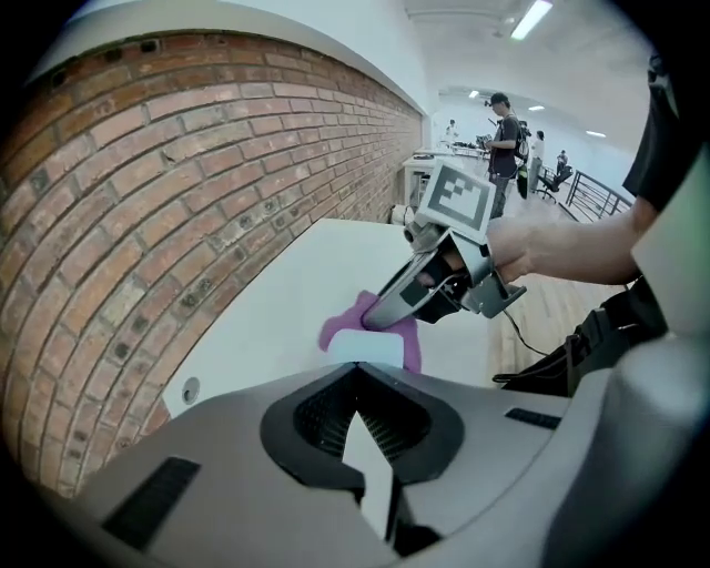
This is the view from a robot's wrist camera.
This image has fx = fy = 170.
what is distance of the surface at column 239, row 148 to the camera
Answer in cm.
Around 31.5 centimeters.
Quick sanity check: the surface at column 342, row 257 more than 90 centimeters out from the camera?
No.
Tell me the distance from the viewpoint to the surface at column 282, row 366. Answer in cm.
Around 28.7 centimeters.
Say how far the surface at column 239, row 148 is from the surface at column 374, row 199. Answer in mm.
Around 1027 millimeters.
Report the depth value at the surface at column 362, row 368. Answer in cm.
Around 9.7 centimeters.
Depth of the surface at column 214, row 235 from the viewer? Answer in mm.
Around 336 millimeters.
